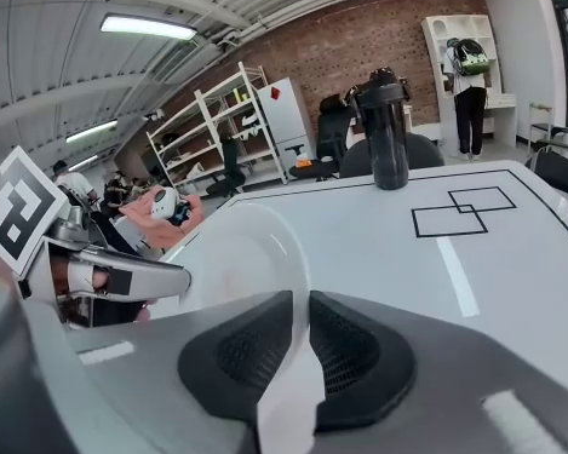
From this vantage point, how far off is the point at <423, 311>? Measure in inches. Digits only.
5.3
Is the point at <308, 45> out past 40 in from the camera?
yep
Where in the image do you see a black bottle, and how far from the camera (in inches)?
<384, 134>, 9.7 in
